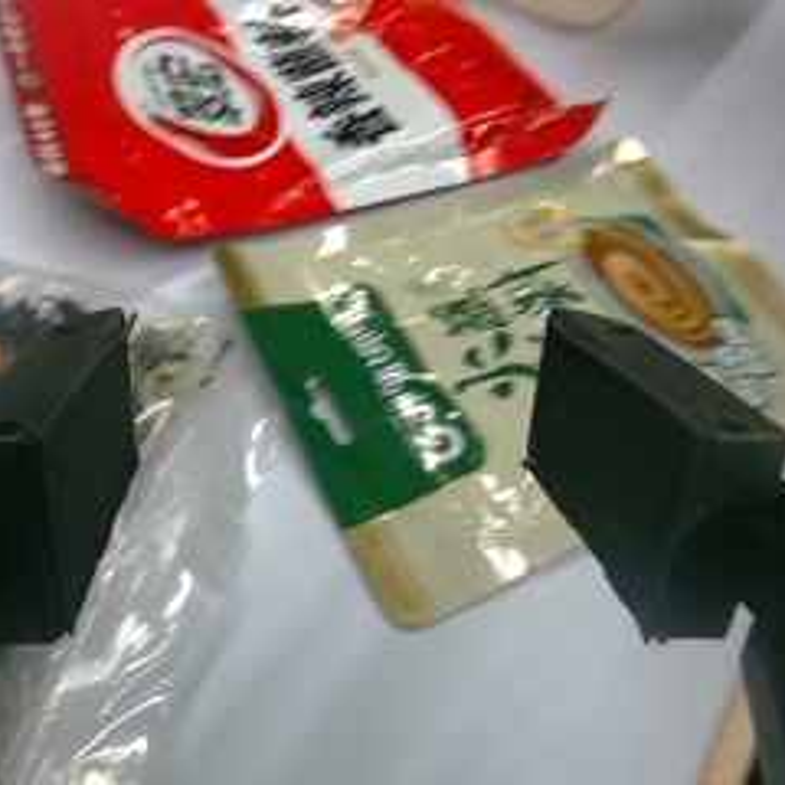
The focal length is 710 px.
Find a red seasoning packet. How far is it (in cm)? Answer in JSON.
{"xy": [246, 116], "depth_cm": 28.2}
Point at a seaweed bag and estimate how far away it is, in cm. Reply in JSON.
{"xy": [394, 302], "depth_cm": 23.2}
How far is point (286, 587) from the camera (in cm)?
17.9
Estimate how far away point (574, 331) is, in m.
0.097
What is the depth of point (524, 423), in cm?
20.8
